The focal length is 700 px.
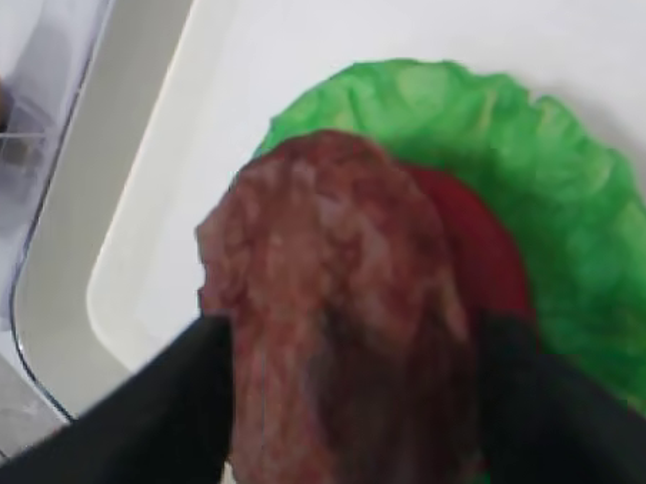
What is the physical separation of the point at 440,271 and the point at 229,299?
0.131ft

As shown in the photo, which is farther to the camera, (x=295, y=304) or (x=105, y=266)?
(x=105, y=266)

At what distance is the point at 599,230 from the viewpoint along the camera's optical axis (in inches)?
5.71

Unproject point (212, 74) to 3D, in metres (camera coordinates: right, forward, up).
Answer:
(-0.036, 0.225, 0.054)

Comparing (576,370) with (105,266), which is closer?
(576,370)

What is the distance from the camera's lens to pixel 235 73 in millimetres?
220

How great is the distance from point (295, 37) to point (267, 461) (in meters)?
0.131

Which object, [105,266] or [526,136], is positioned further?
[105,266]

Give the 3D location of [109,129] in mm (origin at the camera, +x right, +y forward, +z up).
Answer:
(-71, 236, 38)

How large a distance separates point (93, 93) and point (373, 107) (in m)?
0.103

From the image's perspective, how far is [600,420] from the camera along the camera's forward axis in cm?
8.3

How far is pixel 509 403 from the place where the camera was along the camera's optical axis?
102 mm

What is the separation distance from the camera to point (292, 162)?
12.5cm

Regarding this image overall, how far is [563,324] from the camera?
152 millimetres

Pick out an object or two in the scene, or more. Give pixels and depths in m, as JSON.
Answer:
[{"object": "patty", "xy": [338, 397], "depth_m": 0.111}]

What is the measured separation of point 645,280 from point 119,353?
190 mm

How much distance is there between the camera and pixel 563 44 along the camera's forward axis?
0.538 ft

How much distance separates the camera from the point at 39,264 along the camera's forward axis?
25.2 cm
